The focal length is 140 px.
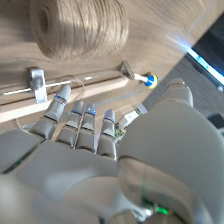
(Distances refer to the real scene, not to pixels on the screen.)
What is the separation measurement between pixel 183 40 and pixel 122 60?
0.371 meters

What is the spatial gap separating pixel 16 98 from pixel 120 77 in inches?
11.57

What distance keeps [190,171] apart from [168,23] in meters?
0.447

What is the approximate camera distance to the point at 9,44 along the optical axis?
0.528 feet

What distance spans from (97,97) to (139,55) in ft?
0.549

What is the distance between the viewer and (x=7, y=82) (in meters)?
0.193

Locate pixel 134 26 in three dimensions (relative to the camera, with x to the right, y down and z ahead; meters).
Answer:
(0.045, -0.166, 0.301)

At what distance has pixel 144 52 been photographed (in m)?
0.428

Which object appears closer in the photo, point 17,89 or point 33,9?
point 33,9

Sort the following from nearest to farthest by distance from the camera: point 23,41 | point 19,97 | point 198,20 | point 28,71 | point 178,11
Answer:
point 23,41
point 28,71
point 19,97
point 178,11
point 198,20

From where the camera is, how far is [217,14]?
2.117 feet

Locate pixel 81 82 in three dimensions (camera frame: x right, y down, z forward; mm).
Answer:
(-72, -62, 321)

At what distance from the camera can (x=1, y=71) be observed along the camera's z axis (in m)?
0.176

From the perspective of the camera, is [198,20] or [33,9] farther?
[198,20]

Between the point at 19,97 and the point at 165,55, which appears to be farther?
the point at 165,55

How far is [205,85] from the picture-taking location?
2130mm

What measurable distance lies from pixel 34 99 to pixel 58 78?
0.056m

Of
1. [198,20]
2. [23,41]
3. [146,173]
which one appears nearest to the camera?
[146,173]

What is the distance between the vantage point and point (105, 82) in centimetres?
38.7

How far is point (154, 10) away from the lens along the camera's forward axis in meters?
0.310

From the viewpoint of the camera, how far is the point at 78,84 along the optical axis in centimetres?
31.7

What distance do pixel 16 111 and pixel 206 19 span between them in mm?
738

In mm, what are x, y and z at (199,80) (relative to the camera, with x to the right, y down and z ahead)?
(1289, -426, 2163)
